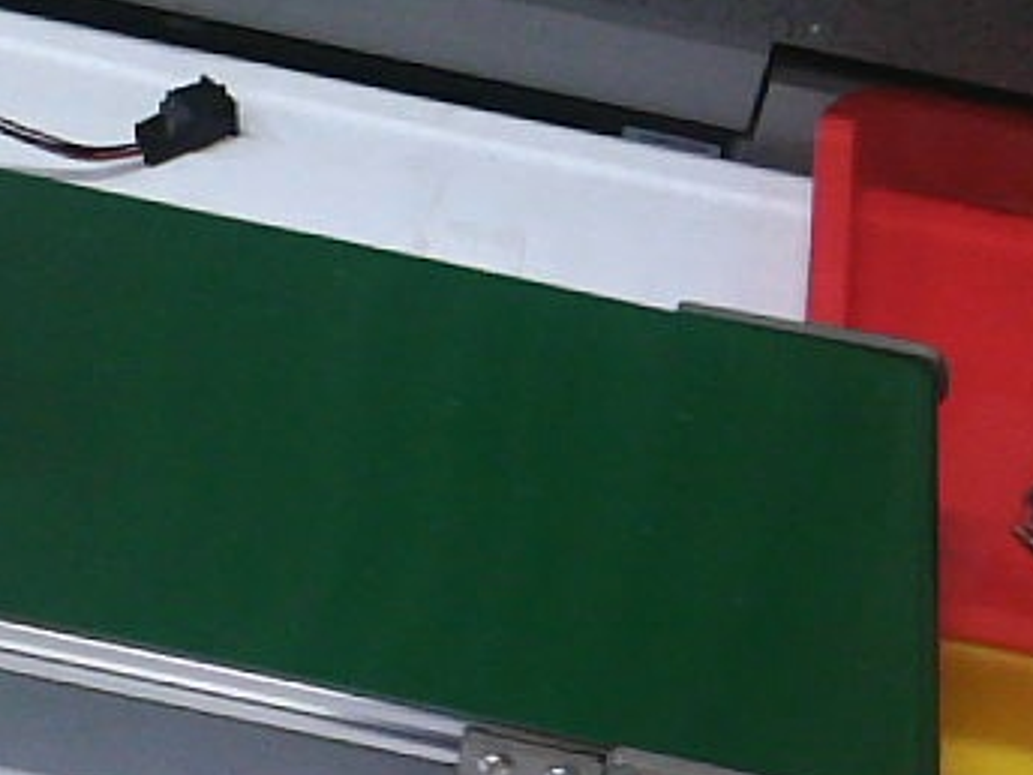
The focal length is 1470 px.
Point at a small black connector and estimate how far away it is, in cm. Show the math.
Location: (193, 118)
Edges: (138, 141), (232, 100)
Span in pixels = sqrt((232 - 138)^2 + (141 - 100)^2) = 103 px
Physical span: about 3.8 cm
Distance from the camera = focal length * physical span / span in pixels = 1470 * 3.8 / 103 = 54.2 cm
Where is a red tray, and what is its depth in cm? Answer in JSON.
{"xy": [1022, 241], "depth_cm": 56.3}
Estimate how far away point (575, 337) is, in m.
0.409
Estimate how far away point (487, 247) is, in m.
0.533
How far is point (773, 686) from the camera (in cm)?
34.8
